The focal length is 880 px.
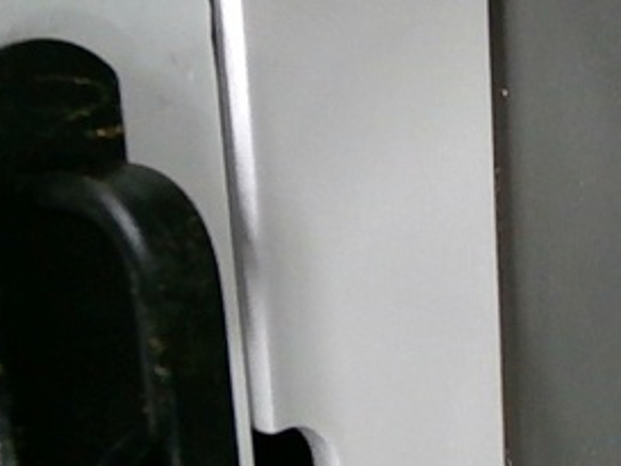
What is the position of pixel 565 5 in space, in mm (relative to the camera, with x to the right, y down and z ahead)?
(75, -67, 248)

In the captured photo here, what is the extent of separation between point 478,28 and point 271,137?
0.296 feet

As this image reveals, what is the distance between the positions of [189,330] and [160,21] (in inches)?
2.43

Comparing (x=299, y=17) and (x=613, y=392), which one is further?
(x=613, y=392)

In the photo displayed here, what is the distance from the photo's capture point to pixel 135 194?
0.478 ft

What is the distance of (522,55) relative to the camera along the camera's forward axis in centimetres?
26.1

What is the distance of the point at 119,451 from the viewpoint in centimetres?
15.4

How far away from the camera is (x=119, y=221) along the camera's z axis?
141 millimetres

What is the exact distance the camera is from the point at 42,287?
157 mm

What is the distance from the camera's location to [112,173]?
0.494 ft

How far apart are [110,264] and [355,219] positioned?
2.54 inches

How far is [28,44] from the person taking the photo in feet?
0.50

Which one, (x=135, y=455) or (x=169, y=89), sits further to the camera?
(x=169, y=89)

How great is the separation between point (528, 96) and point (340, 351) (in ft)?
0.35

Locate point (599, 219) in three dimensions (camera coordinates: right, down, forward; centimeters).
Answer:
(8.7, -0.4, 25.7)

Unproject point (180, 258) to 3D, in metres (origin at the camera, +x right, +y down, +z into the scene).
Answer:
(-0.019, 0.003, 0.141)

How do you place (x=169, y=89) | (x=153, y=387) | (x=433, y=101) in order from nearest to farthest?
1. (x=153, y=387)
2. (x=169, y=89)
3. (x=433, y=101)

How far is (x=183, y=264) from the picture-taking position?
0.14 metres

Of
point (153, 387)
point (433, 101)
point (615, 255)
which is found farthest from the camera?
point (615, 255)

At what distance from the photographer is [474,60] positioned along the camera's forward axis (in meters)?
0.25

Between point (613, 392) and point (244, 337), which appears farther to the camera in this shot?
point (613, 392)

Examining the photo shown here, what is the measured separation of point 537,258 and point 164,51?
0.15m
